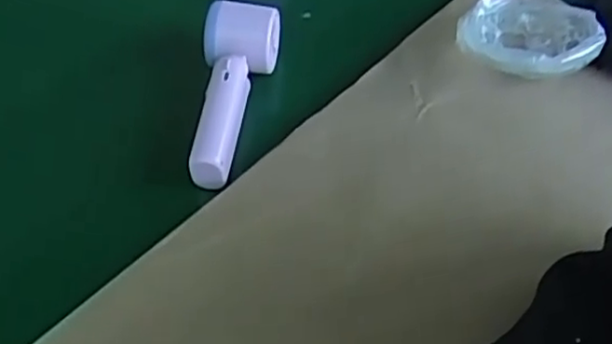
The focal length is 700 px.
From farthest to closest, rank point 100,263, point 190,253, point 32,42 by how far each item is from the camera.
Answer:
1. point 100,263
2. point 32,42
3. point 190,253

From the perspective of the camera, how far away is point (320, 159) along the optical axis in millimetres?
544

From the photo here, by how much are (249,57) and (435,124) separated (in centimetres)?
16.2

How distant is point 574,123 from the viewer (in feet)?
1.836

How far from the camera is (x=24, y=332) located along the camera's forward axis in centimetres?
76.0

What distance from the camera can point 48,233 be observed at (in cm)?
70.3

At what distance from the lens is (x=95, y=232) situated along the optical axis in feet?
2.316

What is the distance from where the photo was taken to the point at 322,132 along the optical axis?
55.1cm

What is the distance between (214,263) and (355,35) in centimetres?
63.1

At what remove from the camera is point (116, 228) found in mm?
702

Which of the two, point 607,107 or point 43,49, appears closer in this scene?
point 607,107

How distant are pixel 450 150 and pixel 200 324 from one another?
23.8 cm

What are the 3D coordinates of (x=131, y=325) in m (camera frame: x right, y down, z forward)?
(-0.114, 0.101, 0.459)

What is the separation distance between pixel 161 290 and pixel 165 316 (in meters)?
0.020

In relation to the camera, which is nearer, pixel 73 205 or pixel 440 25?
pixel 440 25

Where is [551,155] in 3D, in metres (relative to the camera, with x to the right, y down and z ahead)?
(0.196, -0.013, 0.552)

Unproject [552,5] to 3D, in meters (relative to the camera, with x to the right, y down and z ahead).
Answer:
(0.214, -0.145, 0.604)

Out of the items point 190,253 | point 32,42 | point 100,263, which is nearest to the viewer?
point 190,253

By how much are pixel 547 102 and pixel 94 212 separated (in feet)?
1.418

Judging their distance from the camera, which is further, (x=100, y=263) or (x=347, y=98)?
(x=100, y=263)

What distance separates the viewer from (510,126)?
56.1cm

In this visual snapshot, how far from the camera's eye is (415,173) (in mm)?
549

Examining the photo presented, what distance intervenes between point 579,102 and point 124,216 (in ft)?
1.424
